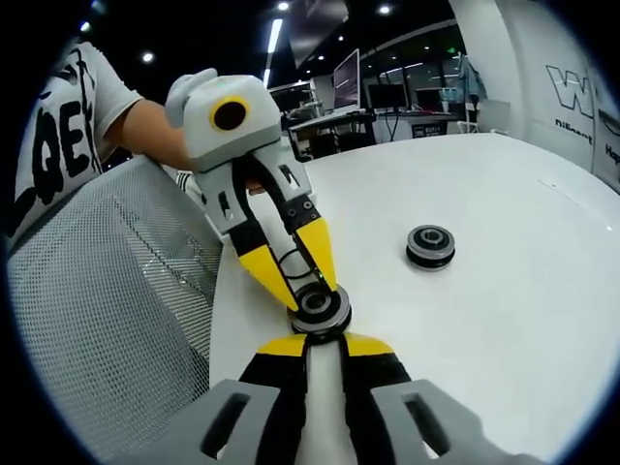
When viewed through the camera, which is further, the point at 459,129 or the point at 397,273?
the point at 459,129

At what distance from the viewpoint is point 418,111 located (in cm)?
174.1

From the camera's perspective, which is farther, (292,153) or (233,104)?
(292,153)

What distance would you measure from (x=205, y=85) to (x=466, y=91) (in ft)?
7.822

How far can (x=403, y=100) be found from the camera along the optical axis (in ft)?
6.575

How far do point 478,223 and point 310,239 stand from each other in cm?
18.6

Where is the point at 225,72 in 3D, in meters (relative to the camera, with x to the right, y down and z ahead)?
(-1.866, -3.311, 2.782)

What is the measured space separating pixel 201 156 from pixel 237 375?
0.157m

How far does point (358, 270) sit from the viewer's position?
168 millimetres

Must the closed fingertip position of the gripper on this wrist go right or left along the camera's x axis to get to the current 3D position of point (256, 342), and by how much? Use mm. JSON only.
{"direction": "left", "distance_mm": 49}

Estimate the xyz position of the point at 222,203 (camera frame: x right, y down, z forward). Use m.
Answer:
(-0.071, -0.025, 0.139)

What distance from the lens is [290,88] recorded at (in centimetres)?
395.9

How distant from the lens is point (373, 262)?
173 millimetres

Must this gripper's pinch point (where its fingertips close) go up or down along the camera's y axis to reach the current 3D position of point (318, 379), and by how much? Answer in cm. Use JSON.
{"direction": "down", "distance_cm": 2.1}

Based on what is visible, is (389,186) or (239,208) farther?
(389,186)

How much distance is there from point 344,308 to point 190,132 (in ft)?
0.512

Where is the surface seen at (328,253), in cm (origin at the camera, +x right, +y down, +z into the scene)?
(0.7, 1.0, 13.1)

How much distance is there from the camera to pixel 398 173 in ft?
1.092

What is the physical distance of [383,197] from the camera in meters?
0.270

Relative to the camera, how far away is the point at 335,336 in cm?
11.8

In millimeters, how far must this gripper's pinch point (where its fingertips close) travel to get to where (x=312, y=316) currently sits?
17

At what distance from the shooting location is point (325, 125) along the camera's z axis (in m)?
0.649

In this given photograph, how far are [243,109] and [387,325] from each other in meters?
0.174

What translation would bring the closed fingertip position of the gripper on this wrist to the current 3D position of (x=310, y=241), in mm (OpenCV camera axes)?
(-9, -59, 6)

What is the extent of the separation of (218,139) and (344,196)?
20.9cm

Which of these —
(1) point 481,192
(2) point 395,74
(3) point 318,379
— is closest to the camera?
(3) point 318,379

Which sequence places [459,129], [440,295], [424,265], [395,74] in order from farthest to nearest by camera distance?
[395,74] > [459,129] > [424,265] > [440,295]
